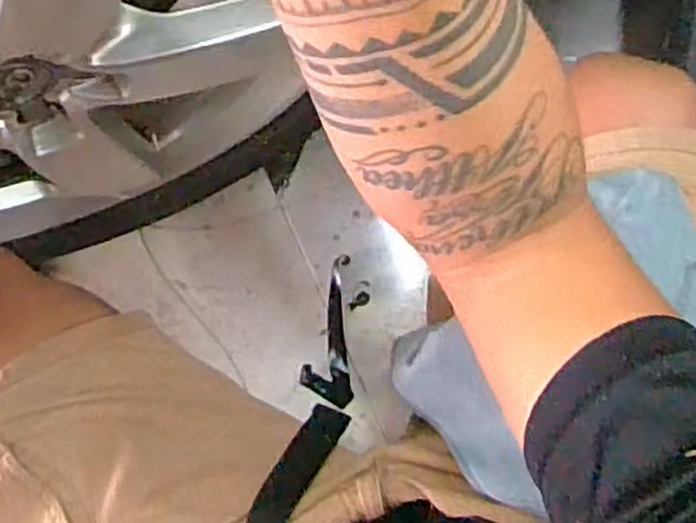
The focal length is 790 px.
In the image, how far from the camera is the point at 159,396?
1.790 ft

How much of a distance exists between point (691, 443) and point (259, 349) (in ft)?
2.148

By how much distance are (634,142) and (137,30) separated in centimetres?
33.0

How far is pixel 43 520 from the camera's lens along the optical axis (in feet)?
1.664

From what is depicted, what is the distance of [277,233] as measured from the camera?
0.854 meters

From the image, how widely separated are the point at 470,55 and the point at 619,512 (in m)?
0.144

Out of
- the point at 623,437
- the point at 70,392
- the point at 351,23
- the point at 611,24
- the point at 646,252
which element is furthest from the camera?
the point at 611,24

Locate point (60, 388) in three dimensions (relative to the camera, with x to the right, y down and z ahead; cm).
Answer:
(-19.3, 8.5, 52.3)

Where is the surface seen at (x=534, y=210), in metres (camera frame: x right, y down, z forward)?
(0.066, -0.018, 0.286)

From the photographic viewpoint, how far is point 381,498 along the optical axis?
0.507m

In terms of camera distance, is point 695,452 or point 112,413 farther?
point 112,413

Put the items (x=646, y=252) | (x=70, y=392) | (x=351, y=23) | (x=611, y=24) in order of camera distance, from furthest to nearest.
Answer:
(x=611, y=24), (x=70, y=392), (x=646, y=252), (x=351, y=23)

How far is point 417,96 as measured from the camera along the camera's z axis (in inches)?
9.60

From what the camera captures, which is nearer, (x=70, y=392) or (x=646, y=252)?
(x=646, y=252)

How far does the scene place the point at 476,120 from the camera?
25.3 cm

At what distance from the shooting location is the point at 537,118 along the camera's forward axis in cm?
26.7

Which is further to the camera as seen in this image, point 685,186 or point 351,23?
point 685,186

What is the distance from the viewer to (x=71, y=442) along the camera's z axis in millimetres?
515

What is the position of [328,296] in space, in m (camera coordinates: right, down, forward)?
(-0.021, 0.038, 0.859)

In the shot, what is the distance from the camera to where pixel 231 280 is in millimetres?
855

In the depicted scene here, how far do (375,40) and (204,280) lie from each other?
653mm

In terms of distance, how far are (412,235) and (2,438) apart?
0.347 metres

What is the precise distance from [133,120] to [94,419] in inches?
12.03
